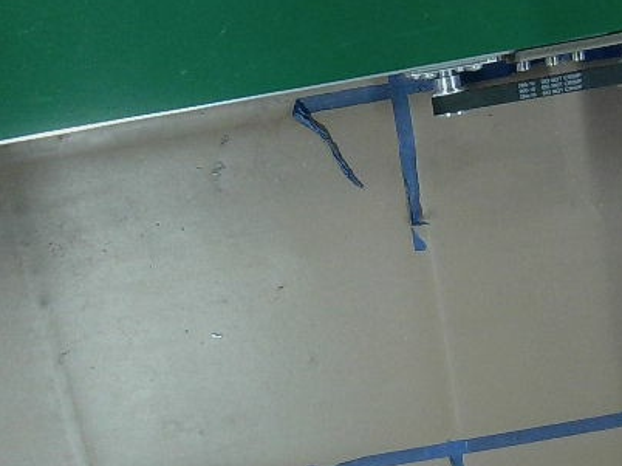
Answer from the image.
### How much distance separates the camera from the point at column 169, row 318?
[a] 303 mm
[b] 194 mm
[c] 472 mm
c

### In three-dimensional space, how far apart are the point at column 245, row 22 and the point at column 169, row 318?
[a] 200 mm
[b] 438 mm
[c] 91 mm
a

### Compute the depth of the point at column 290, row 342 in camera coordinates.
[a] 951 mm
[b] 470 mm
[c] 1924 mm
b

### Distance from the point at column 158, row 231 to the point at column 307, row 318?
[a] 222 mm
[b] 109 mm
b

